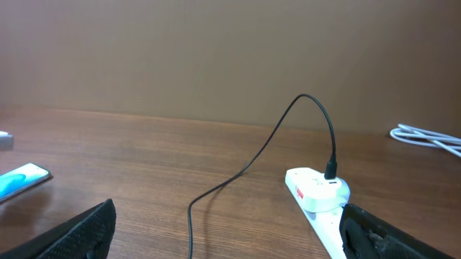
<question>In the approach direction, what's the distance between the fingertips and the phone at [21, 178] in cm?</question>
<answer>22.6</answer>
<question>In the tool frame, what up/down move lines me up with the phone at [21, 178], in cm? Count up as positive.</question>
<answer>-15.3</answer>
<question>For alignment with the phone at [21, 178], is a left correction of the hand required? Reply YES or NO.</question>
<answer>YES</answer>
